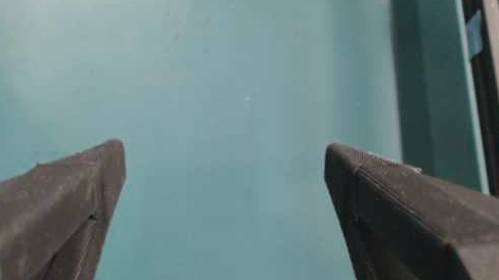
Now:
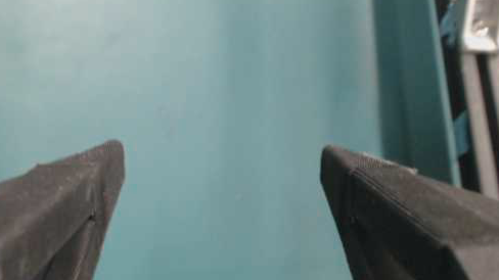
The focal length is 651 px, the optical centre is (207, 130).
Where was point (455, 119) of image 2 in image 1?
[469, 20]
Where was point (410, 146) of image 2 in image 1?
[421, 51]
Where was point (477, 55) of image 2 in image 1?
out of view
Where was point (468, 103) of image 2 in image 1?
[484, 2]
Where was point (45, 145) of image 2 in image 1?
[49, 48]
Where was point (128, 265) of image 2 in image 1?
[135, 164]
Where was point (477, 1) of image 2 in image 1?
out of view
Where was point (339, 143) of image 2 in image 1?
[349, 48]
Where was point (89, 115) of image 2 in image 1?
[93, 19]
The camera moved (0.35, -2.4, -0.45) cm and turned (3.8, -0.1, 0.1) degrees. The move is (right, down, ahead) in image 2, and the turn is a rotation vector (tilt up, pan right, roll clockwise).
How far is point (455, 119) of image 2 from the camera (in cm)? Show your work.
In image 1: (469, 20)
Lens distortion: small
Without the rotation = (469, 20) rotated by (-3.8, 0.1, -0.1) degrees = (468, 63)
Disparity in y = 63 - 119 = -56 px
Pixels from centre = 63 - 130 = -67 px
Depth = (focal length * move down - pixels from centre * move ahead) / disparity = (651 * (-2.4) - (-67) * (-0.45)) / (-56) = (-1562.4 - 30.15) / (-56) = -1592.55 / (-56) = 28.4 cm
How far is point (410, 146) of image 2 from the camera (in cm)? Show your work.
In image 1: (421, 51)
Lens distortion: small
Without the rotation = (421, 51) rotated by (-3.8, 0.1, -0.1) degrees = (421, 94)
Disparity in y = 94 - 146 = -52 px
Pixels from centre = 94 - 130 = -36 px
Depth = (focal length * move down - pixels from centre * move ahead) / disparity = (651 * (-2.4) - (-36) * (-0.45)) / (-52) = (-1562.4 - 16.2) / (-52) = -1578.6 / (-52) = 30.4 cm
